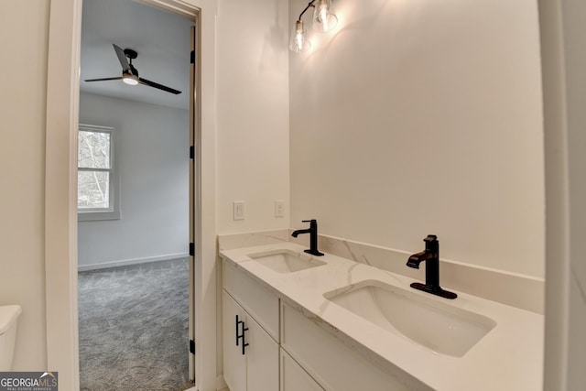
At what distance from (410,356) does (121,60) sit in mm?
3148

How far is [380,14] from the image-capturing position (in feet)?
3.82

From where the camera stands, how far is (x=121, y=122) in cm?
381

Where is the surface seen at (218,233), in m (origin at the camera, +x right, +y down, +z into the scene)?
(-0.47, 0.23, 1.49)

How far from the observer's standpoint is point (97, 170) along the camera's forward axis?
365cm

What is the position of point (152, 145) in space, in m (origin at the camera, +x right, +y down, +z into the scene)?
(-2.40, -0.86, 4.07)

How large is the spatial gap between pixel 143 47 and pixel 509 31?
3.05 meters

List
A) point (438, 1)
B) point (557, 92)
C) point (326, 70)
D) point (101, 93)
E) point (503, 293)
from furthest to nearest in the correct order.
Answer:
point (101, 93) → point (326, 70) → point (438, 1) → point (503, 293) → point (557, 92)

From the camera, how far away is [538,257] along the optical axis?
73 cm

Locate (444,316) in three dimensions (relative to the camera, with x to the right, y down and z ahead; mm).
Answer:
(501, 399, 787)

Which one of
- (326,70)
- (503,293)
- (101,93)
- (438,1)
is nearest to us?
(503,293)

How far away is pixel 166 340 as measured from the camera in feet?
6.37

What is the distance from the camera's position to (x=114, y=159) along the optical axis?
12.3 feet

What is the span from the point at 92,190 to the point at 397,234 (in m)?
4.39

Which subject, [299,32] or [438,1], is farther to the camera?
[299,32]

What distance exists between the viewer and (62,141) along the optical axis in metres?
1.08

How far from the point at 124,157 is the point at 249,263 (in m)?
3.73

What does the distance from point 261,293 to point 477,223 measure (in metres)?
0.88

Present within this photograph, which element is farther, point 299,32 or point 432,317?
point 299,32

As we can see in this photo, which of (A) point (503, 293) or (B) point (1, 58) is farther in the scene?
(B) point (1, 58)

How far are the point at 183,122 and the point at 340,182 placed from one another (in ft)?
13.0

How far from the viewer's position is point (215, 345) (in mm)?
1441

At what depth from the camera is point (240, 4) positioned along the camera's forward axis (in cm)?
158
